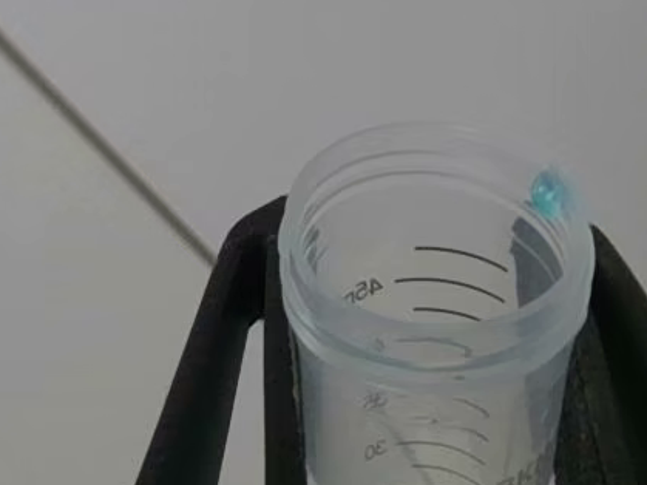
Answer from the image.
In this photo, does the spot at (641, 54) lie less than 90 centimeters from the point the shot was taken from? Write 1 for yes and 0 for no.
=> 1
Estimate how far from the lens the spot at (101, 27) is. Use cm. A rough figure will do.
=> 35 centimeters
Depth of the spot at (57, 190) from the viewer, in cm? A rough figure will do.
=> 38 centimeters
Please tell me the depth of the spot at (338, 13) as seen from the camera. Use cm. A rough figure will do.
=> 35 centimeters
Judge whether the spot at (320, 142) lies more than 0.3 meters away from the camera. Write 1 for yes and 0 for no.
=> 1
